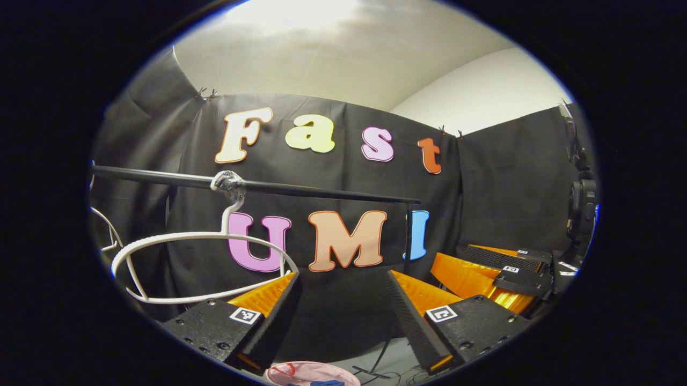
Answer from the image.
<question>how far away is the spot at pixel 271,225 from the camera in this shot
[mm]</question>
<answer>589 mm</answer>
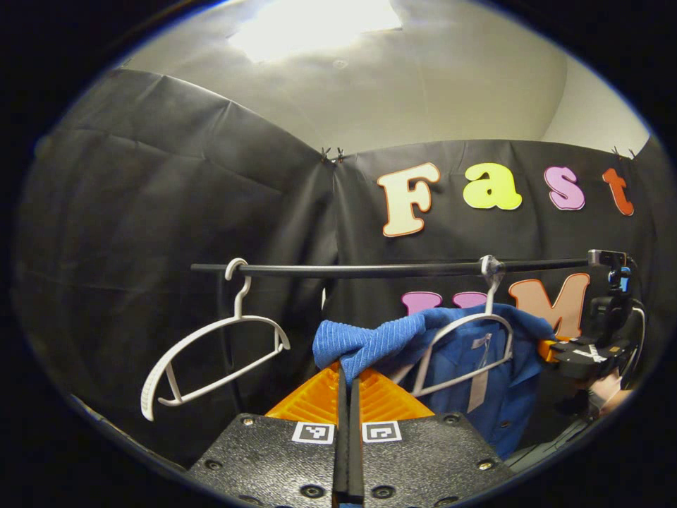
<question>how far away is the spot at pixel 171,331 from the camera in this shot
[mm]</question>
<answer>357 mm</answer>
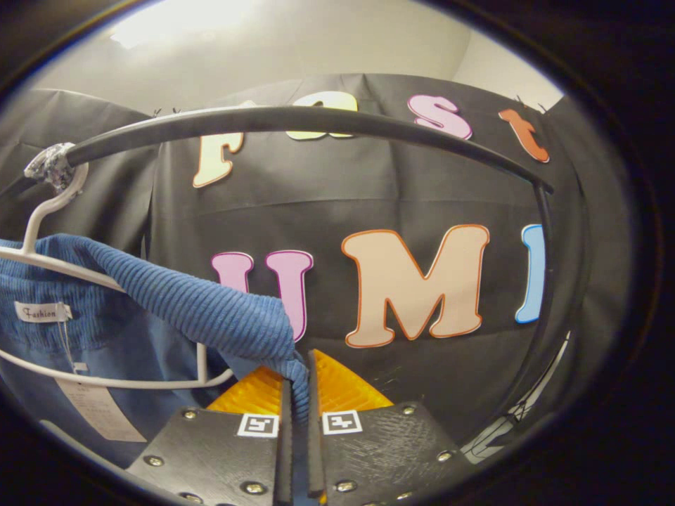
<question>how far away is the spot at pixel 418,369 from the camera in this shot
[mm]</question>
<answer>465 mm</answer>
